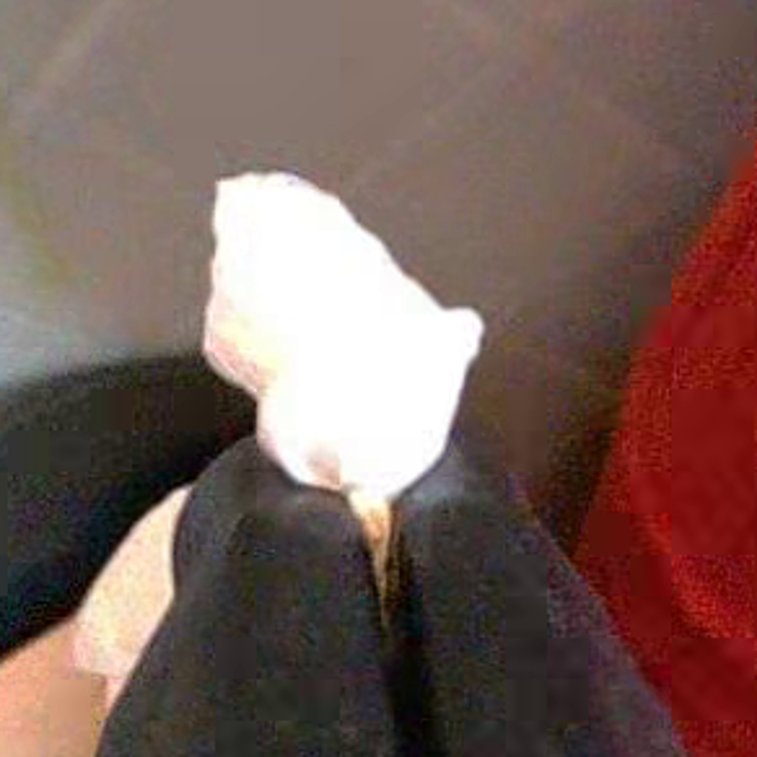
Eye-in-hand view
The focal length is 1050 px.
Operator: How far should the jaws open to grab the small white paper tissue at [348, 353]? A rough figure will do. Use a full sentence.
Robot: The width of the small white paper tissue at [348, 353] is 24 millimetres.
